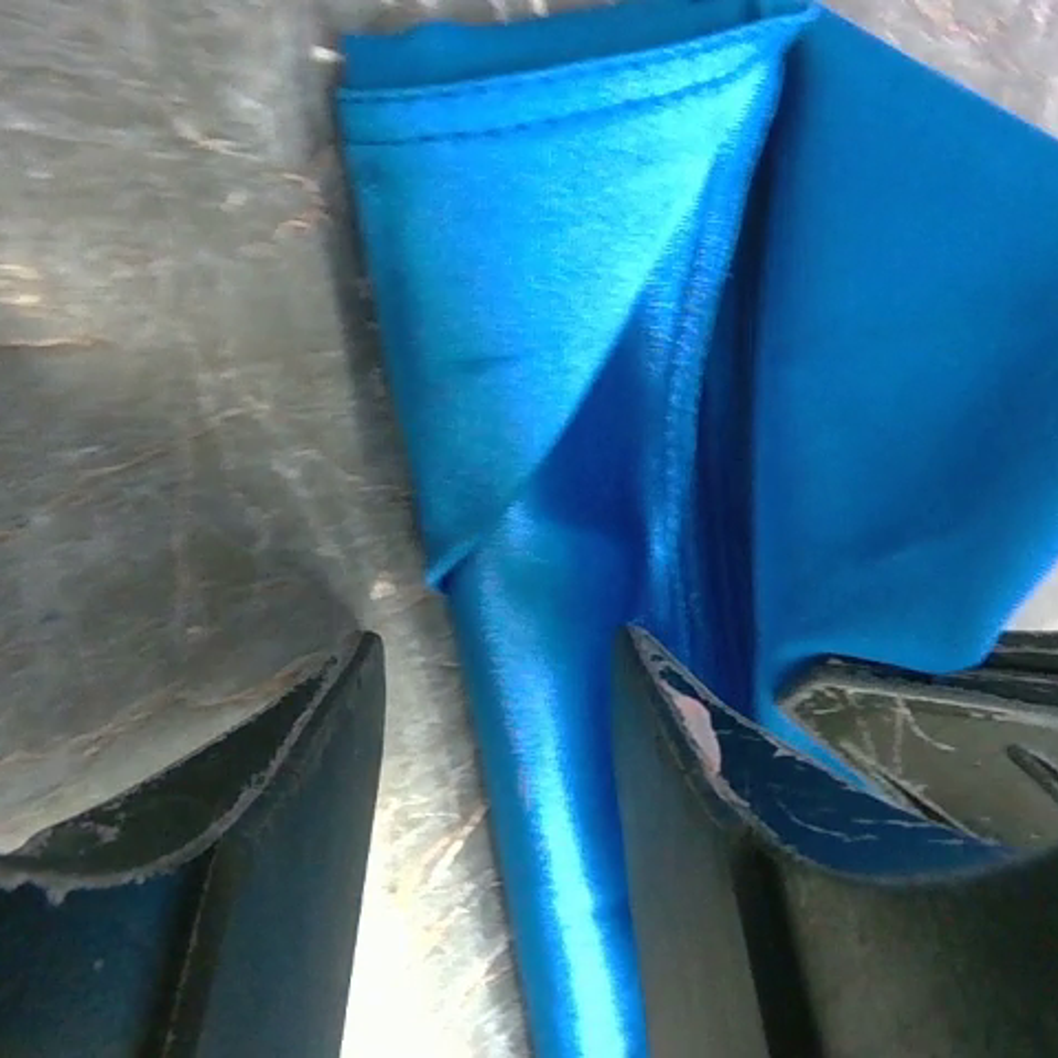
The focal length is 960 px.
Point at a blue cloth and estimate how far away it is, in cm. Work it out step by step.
Location: (807, 336)
Endpoints: (351, 173), (896, 665)
Size in pixels = sqrt((896 - 351)**2 + (665 - 173)**2) = 734 px
Real size ~ 11.2 cm
Distance = focal length * real size / size in pixels = 960 * 11.2 / 734 = 14.6 cm
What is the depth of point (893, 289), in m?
0.14
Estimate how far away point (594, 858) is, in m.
0.18
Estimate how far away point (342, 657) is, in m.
0.13
